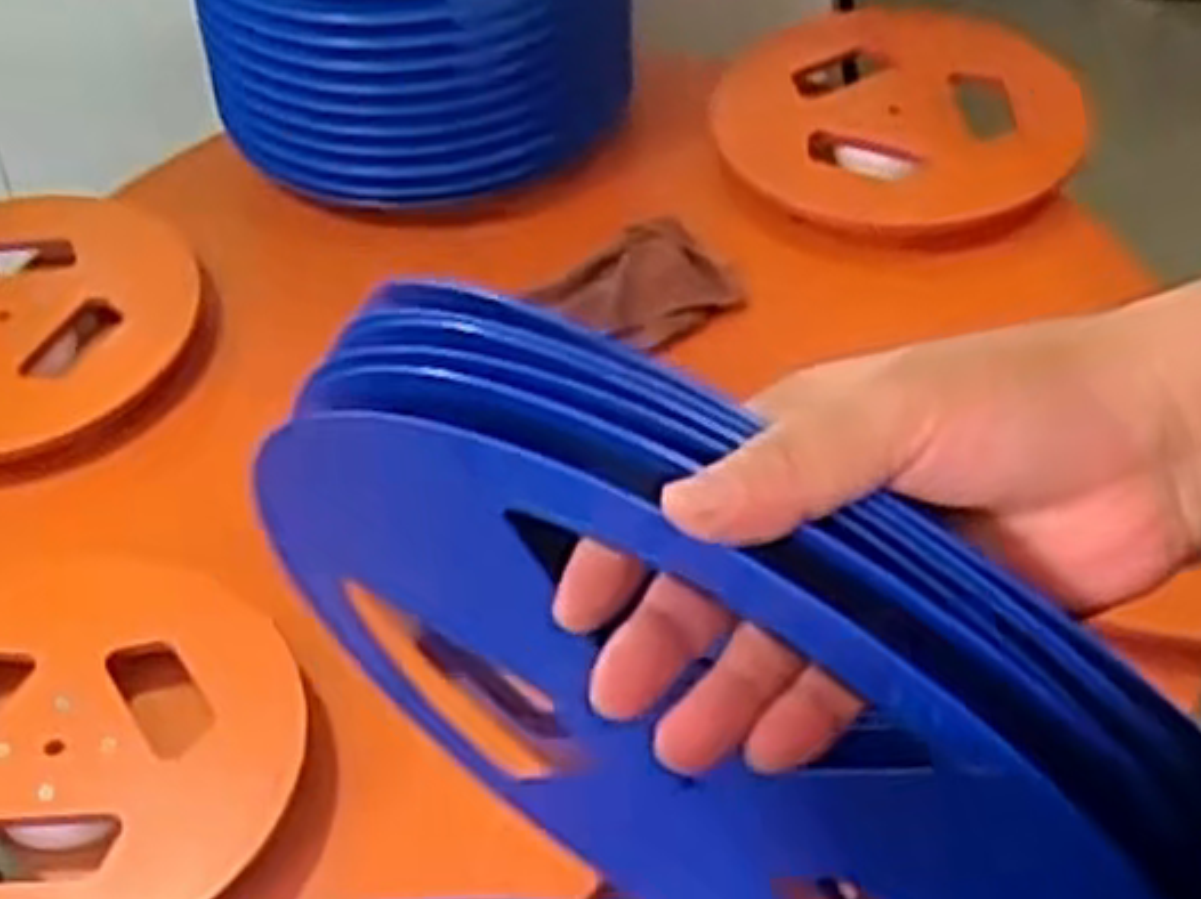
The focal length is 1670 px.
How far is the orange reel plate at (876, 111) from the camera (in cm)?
122.7
